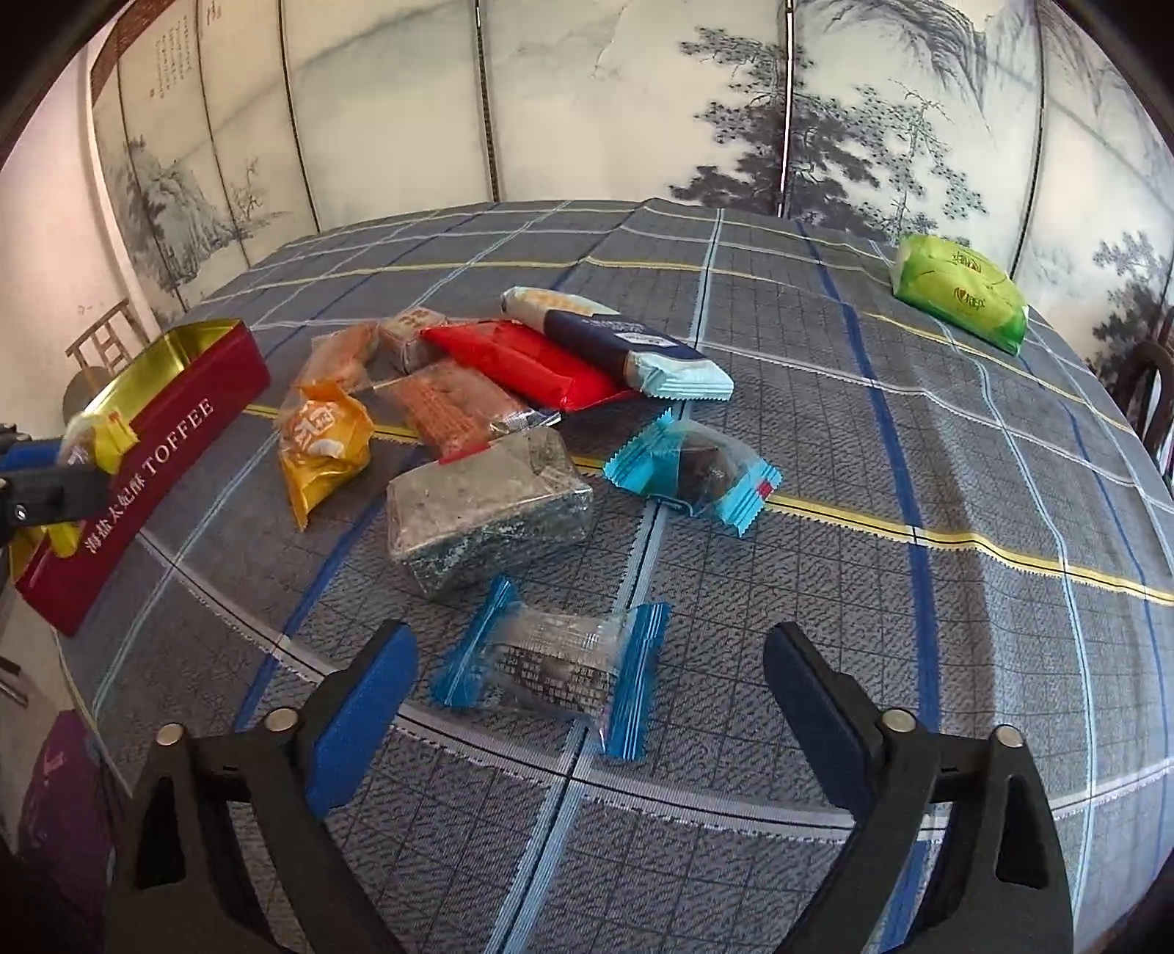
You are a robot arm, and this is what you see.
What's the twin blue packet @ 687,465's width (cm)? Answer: 3.0
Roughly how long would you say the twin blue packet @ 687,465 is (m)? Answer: 0.052
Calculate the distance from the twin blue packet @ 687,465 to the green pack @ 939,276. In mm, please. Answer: 335
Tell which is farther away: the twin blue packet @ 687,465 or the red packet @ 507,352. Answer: red packet
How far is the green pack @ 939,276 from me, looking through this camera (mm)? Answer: 259
